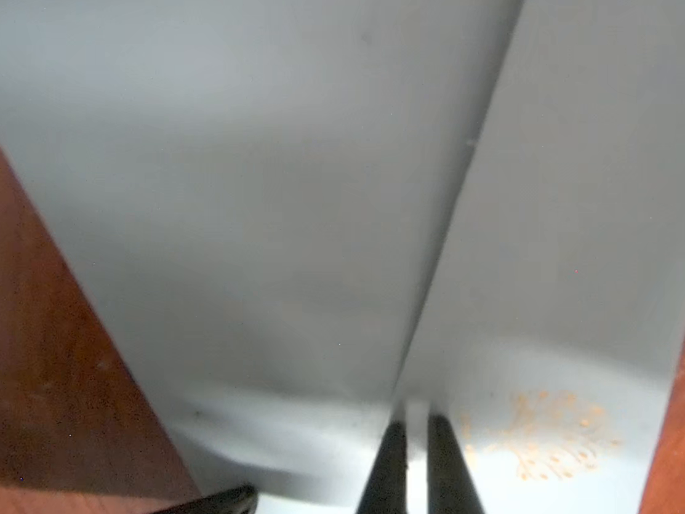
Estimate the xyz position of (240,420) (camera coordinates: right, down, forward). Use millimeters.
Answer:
(-22, 34, 104)

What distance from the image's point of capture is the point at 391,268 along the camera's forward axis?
0.241 feet

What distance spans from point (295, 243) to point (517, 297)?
4.0cm

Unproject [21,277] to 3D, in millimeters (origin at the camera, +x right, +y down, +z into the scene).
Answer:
(-58, 3, 90)

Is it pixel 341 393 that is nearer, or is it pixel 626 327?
pixel 626 327

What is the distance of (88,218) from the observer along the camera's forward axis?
0.080 meters

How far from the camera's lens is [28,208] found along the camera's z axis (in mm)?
81

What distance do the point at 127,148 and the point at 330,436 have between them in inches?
2.77

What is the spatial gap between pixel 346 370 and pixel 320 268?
0.024 m

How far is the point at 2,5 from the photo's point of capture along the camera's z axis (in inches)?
2.51

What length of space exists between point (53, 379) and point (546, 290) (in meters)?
0.106

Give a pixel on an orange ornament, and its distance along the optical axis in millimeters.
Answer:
[549,436], 89 millimeters

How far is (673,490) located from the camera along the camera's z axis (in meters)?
0.095

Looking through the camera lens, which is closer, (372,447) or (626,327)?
(626,327)

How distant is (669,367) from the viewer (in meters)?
0.074

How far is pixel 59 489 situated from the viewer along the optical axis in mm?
133

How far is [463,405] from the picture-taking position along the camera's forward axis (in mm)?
89
